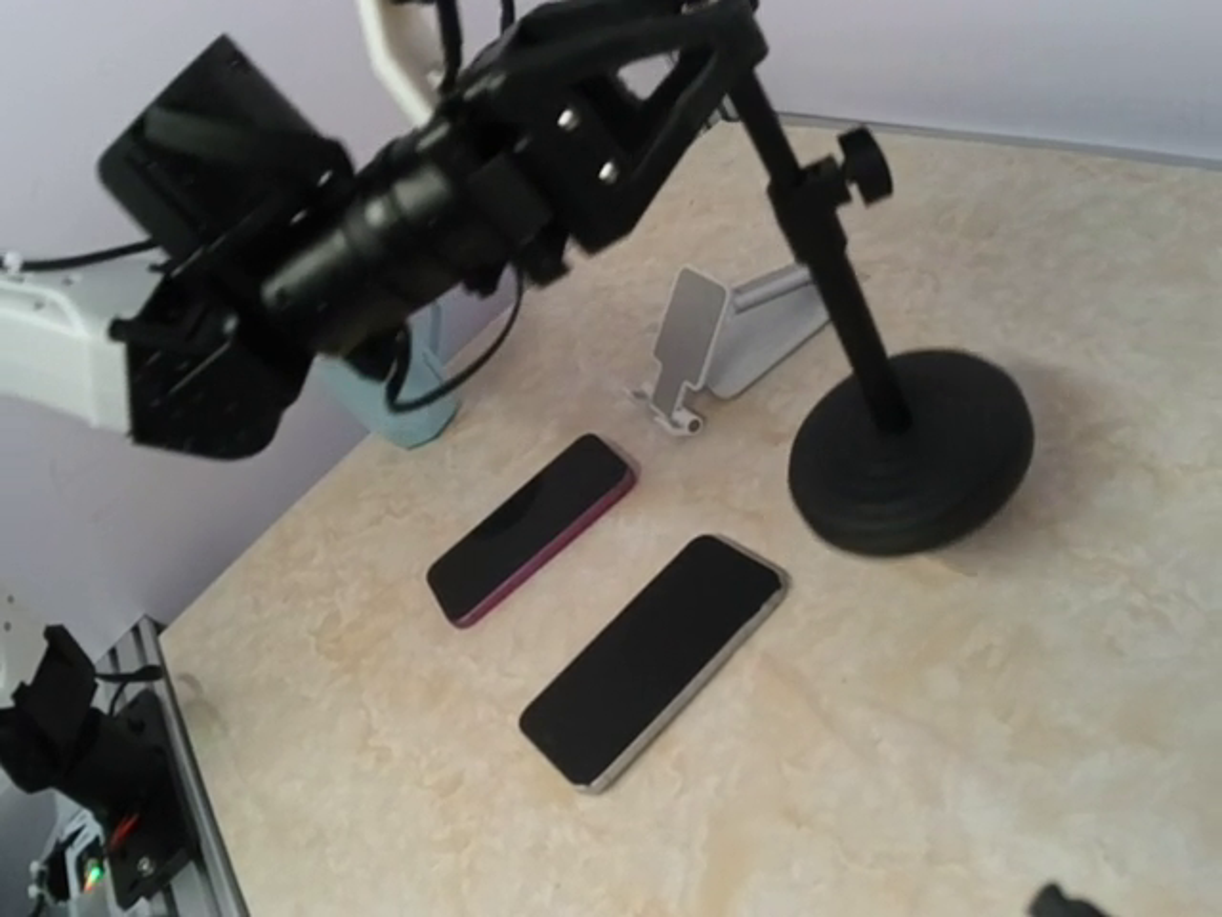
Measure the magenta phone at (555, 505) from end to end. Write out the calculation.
Real size ≈ 14.6 cm
Endpoints: (441, 605), (617, 452)
Size in pixels = √((617 − 441)² + (605 − 452)²) = 233 px
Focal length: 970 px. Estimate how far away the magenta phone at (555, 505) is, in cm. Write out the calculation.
Distance from the camera = focal length × real size / size in pixels = 970 × 14.6 / 233 = 60.8 cm
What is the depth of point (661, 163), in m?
0.297
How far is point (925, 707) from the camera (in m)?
0.395
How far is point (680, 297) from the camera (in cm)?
61.6
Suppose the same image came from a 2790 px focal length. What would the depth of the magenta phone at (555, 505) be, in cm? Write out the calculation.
Distance from the camera = focal length × real size / size in pixels = 2790 × 14.6 / 233 = 174.8 cm
